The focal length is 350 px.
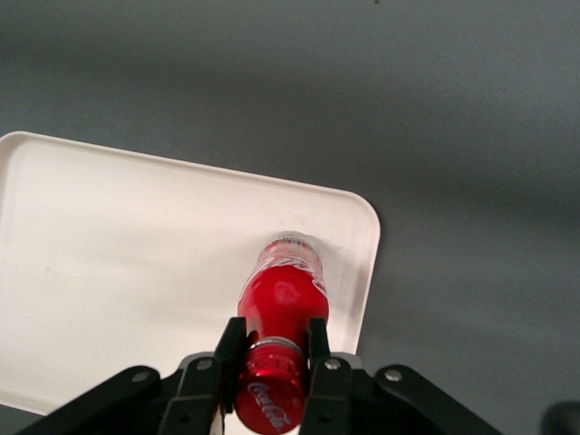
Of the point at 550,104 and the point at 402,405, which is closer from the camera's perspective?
the point at 402,405

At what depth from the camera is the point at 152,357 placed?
12.76 inches

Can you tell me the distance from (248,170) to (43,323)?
249 millimetres

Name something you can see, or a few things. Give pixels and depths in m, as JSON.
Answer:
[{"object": "tray", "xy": [119, 246], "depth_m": 0.324}]

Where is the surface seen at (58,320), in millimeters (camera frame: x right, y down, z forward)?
(-226, 98, 332)

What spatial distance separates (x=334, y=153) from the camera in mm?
304

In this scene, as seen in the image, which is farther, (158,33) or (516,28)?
(158,33)

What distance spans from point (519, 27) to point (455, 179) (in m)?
0.136

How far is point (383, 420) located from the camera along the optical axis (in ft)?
0.311

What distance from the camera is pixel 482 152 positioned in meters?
0.293

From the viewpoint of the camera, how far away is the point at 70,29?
32.2cm

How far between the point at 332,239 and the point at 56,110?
0.285 metres

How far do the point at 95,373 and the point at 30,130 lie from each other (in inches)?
9.47

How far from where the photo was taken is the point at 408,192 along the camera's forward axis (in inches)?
11.79

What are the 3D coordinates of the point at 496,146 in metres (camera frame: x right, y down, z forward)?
(0.170, -0.060, 0.292)

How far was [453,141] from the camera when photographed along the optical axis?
0.968 feet

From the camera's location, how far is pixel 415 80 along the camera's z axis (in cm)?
29.6

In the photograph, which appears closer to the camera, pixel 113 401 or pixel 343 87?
pixel 113 401
